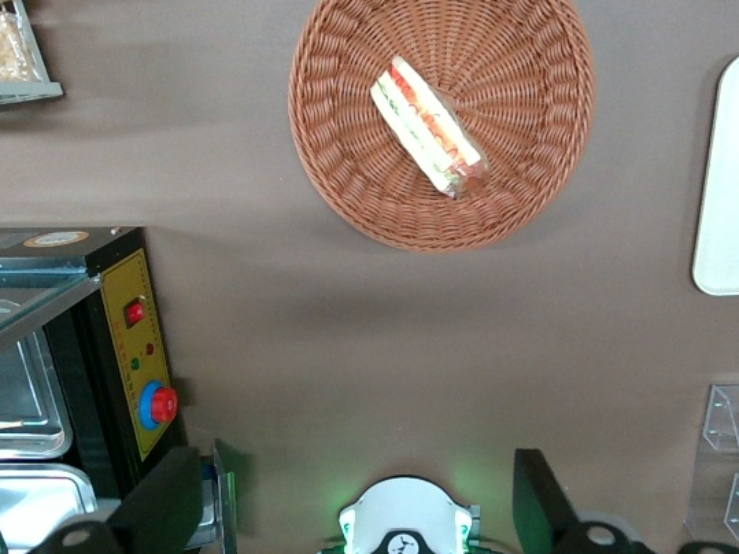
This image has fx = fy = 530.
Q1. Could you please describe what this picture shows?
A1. A robot's gripper is above a grey surface with a wrapped sandwich in a round woven basket, a black machine with a yellow control panel, and a white object at the right edge.

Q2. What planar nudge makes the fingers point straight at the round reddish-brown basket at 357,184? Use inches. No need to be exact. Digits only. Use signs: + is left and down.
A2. 1, -4

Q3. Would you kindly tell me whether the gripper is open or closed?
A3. The gripper is open.

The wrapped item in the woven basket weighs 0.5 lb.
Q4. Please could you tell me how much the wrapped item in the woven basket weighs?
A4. 0.5 lb

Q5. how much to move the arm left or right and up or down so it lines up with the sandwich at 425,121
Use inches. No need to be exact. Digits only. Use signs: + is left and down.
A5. -1, -6

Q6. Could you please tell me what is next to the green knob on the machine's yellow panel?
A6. The knob is red and blue, not green.

